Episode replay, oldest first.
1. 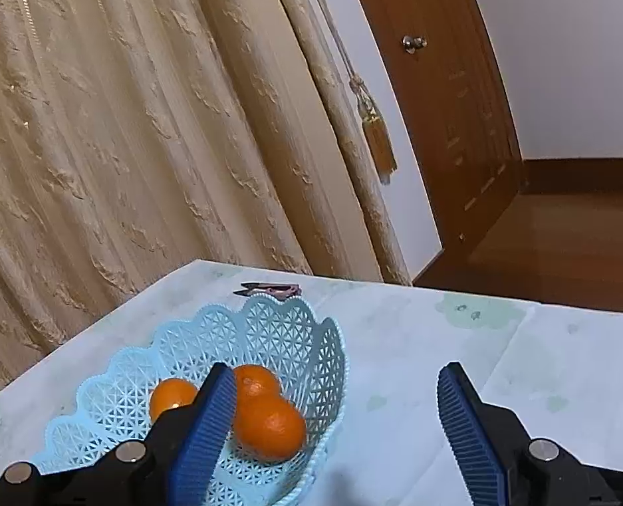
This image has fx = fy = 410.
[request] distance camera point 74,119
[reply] About 26.5 inches.
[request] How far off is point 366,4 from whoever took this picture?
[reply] About 48.6 inches.
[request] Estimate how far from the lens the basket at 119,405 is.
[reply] About 10.3 inches.
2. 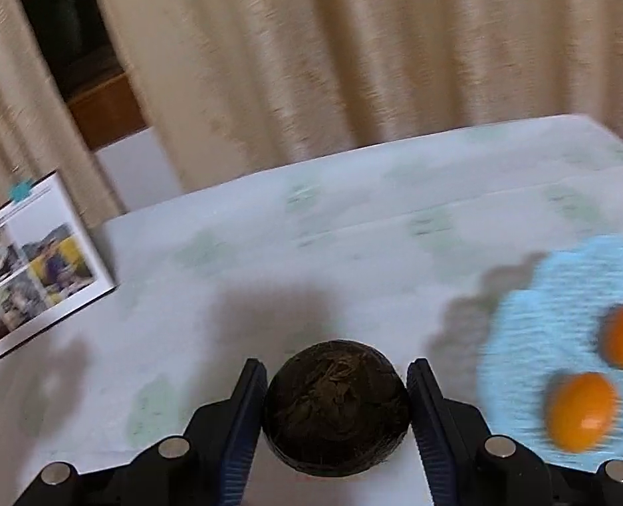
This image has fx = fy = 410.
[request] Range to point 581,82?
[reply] About 22.3 inches.
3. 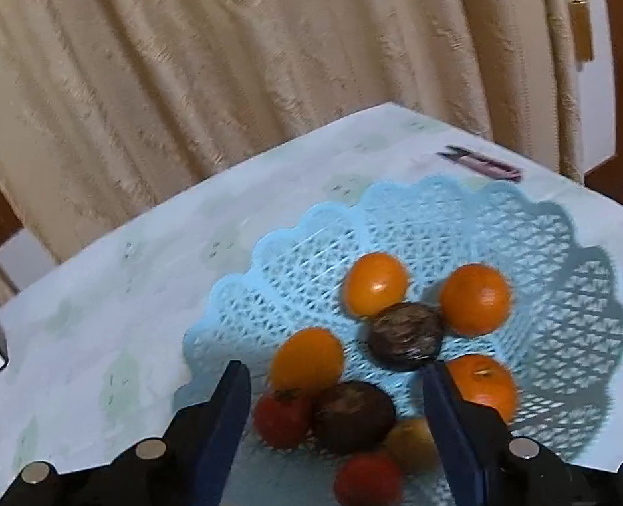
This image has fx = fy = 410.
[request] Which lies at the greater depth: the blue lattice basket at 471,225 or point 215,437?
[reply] The blue lattice basket at 471,225.
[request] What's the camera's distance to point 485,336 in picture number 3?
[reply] About 8.0 inches.
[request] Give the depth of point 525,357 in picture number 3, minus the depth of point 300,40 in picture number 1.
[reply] -27.2 inches.
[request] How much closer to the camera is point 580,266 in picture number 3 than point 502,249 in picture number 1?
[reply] 60.2 inches.
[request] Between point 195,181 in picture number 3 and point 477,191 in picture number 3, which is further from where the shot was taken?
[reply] Point 195,181 in picture number 3.
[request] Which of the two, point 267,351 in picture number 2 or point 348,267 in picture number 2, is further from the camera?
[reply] Point 348,267 in picture number 2.
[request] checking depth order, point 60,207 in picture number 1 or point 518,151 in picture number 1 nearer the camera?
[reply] Point 60,207 in picture number 1.
